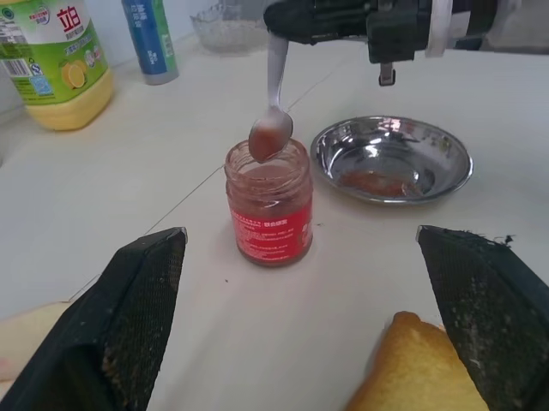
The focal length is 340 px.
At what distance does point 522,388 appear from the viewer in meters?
0.061

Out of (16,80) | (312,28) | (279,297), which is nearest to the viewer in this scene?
(312,28)

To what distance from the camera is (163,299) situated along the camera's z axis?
8.2cm

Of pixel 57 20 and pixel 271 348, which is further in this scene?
pixel 57 20

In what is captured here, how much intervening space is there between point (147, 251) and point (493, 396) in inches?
3.13

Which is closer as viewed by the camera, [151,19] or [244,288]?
[244,288]

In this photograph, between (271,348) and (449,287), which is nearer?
(449,287)

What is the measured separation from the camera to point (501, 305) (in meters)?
0.066

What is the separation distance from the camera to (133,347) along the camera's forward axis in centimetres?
6.5

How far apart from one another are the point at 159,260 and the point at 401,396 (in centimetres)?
14.1

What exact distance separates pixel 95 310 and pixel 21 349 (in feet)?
0.701

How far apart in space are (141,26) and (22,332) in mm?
470

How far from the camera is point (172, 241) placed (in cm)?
9.2

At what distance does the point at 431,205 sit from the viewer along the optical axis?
300 millimetres

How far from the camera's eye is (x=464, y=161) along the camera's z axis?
0.300m

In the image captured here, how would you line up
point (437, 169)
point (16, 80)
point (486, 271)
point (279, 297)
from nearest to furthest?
point (486, 271), point (279, 297), point (437, 169), point (16, 80)

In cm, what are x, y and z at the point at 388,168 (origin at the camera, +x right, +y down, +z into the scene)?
(11.1, -3.8, 32.9)

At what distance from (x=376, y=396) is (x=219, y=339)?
10.4 centimetres

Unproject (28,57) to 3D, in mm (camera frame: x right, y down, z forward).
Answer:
(-285, -175, 388)

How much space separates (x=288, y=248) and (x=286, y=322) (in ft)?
0.163

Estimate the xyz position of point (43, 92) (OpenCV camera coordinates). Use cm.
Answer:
(-28.4, -14.3, 41.2)

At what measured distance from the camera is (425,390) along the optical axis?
0.526ft

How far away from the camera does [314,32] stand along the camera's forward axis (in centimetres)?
20.4
